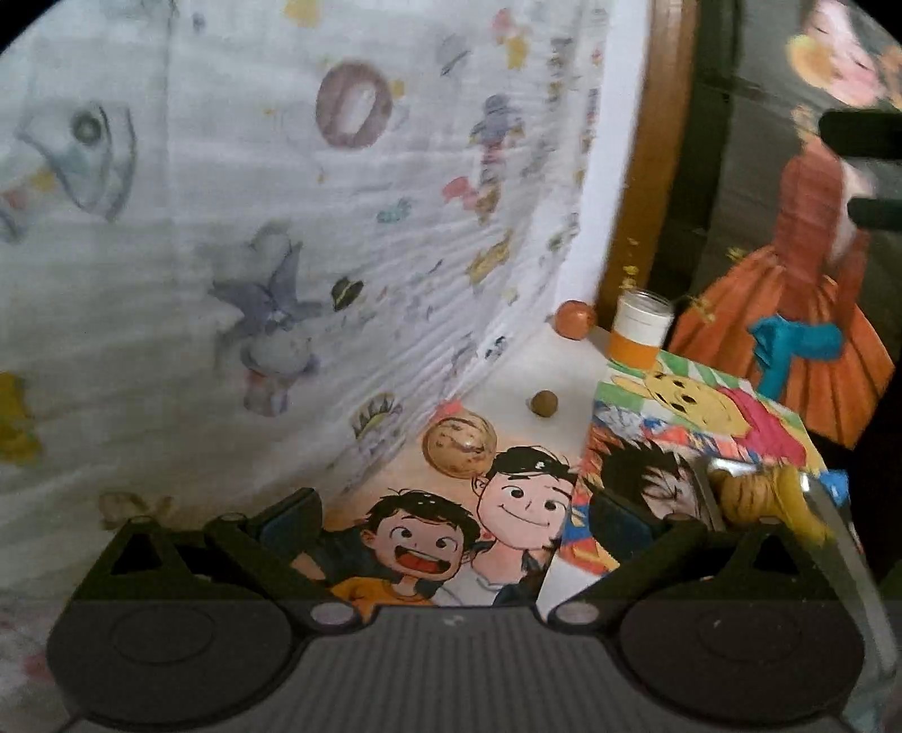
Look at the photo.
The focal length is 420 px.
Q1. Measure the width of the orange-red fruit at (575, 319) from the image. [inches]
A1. Around 2.5 in, I'd say.

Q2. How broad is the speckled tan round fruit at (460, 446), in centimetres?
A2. 5.3 cm

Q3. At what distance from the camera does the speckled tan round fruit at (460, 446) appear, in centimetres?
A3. Estimated at 29.3 cm.

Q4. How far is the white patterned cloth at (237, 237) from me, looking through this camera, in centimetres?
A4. 11.0 cm, roughly.

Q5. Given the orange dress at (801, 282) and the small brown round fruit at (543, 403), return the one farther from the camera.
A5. The orange dress is the more distant one.

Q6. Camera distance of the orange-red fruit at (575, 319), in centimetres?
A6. About 61.0 cm from the camera.

